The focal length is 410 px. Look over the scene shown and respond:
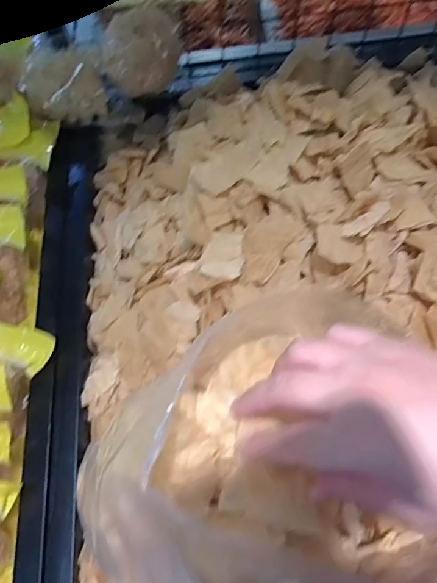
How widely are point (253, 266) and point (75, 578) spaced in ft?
1.220

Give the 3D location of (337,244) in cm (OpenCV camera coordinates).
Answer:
(12.9, -5.1, 44.4)

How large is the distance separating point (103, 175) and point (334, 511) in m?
0.617

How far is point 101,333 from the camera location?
531 millimetres

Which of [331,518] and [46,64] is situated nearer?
[331,518]

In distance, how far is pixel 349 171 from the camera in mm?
479

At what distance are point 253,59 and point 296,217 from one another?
42.5 centimetres

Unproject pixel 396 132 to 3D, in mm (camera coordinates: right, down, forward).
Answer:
(213, -190, 493)

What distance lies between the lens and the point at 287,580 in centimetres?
22.4

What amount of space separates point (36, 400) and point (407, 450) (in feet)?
1.421

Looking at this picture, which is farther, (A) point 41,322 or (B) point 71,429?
(A) point 41,322

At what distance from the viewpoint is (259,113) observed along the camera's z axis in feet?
1.798

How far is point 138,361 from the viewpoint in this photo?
48.6 cm

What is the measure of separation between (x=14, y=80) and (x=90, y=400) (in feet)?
1.621

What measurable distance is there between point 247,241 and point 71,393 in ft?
0.911

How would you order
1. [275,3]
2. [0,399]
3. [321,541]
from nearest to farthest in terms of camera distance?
[321,541] → [0,399] → [275,3]

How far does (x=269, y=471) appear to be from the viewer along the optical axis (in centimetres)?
24.5

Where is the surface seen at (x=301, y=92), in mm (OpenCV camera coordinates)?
(108, -260, 538)

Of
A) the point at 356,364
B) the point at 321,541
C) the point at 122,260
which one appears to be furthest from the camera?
the point at 122,260

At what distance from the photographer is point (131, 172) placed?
0.650 metres

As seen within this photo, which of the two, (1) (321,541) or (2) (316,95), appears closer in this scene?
(1) (321,541)

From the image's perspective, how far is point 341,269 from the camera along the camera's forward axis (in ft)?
1.526

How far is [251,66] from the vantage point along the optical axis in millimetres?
738
